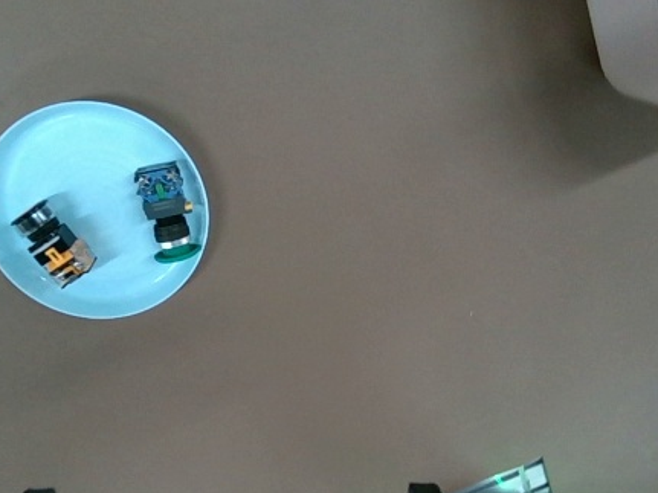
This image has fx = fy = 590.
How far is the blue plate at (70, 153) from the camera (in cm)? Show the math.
Physical size: about 18.3 cm
Opposite edges: (45, 303), (139, 115)
Size in pixels = sqrt((139 - 45)^2 + (303 - 115)^2) = 210 px
Depth = focal length * physical size / size in pixels = 590 * 18.3 / 210 = 51.4 cm
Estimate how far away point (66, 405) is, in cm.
56.8
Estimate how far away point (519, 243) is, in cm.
55.0
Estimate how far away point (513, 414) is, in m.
0.63
